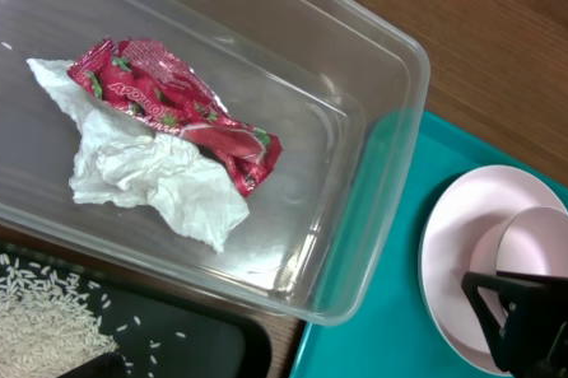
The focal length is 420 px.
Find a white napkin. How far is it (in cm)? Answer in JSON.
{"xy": [142, 167], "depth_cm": 25.7}
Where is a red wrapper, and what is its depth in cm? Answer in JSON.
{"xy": [127, 71], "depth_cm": 25.2}
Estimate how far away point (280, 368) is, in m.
0.312
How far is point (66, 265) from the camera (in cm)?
26.6
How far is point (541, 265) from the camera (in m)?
0.401
